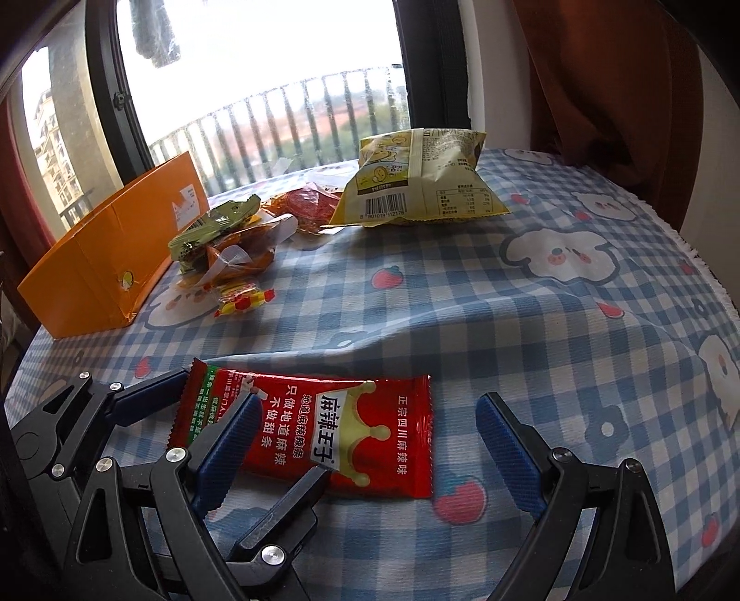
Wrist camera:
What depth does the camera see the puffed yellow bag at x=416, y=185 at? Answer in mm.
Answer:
205
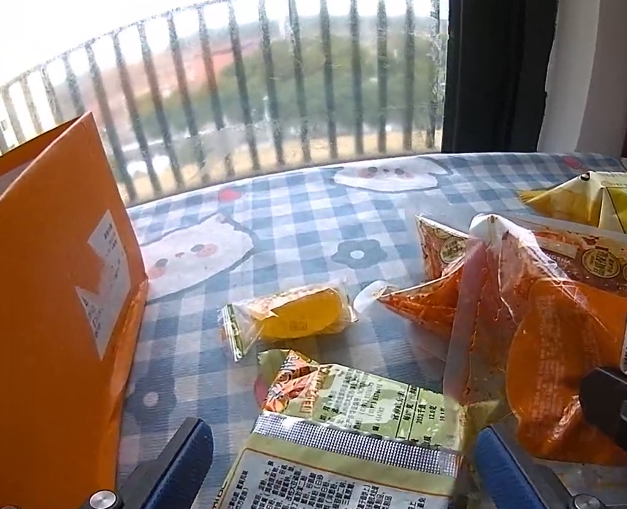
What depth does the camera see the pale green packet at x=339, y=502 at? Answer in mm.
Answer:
94
